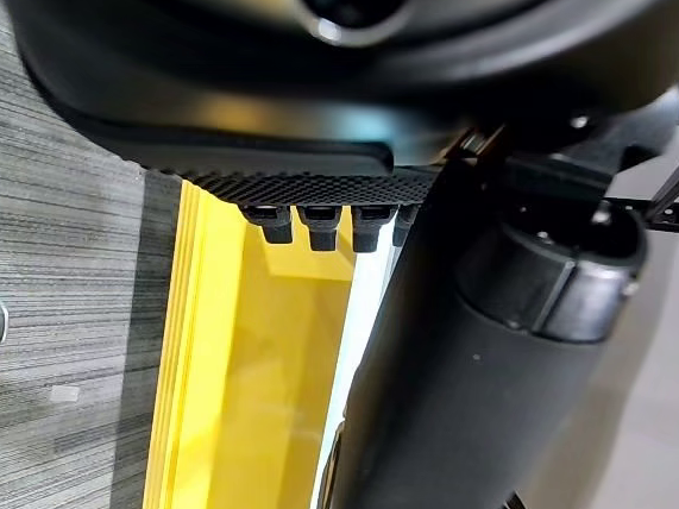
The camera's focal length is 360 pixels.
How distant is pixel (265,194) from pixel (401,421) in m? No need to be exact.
Around 0.07 m.

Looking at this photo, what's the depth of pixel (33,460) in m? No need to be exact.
I'd say 0.57 m.

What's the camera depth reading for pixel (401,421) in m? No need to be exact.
0.07 m or so.

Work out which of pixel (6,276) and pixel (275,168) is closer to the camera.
Pixel (275,168), by the look of it.

